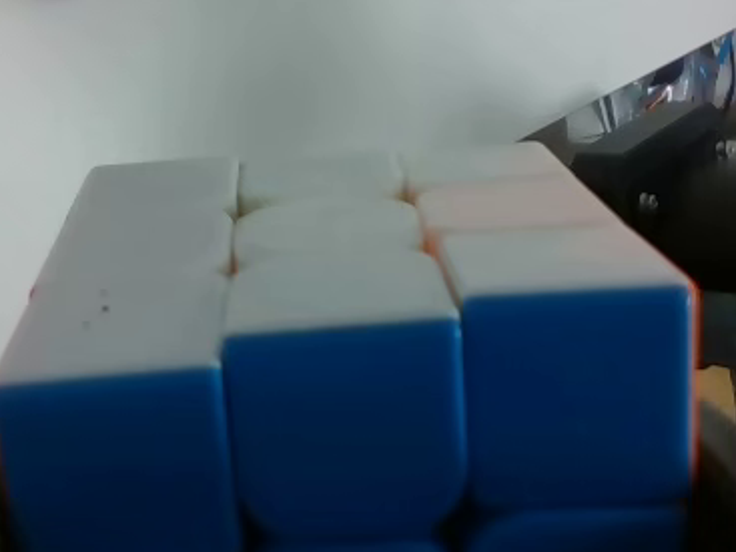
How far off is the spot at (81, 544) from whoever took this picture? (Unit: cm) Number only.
10.2
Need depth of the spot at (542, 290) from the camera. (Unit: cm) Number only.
10.1
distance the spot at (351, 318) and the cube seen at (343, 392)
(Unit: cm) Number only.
0.6
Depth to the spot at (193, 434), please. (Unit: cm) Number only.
10.0
